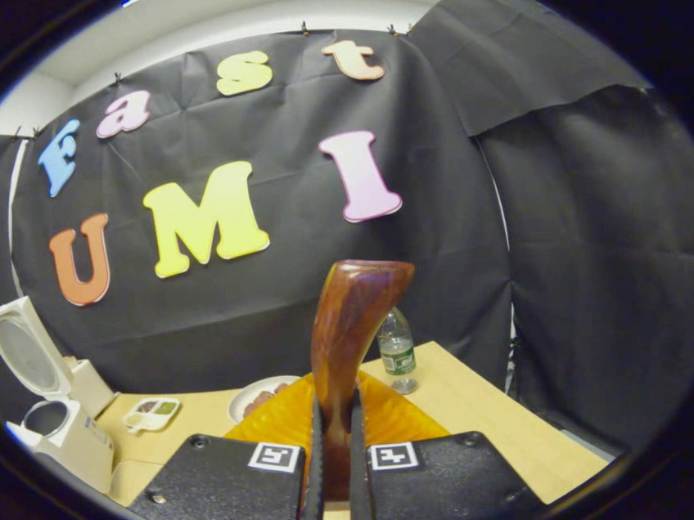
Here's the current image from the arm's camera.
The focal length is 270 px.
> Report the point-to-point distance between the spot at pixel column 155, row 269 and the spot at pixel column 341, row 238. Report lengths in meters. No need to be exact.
0.54
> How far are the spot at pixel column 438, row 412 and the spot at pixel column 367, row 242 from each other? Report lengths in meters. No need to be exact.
0.50
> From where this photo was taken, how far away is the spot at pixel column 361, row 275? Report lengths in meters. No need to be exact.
0.08
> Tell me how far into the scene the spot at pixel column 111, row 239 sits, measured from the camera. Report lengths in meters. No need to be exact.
0.55
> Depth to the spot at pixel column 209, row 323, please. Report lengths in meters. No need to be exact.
0.62
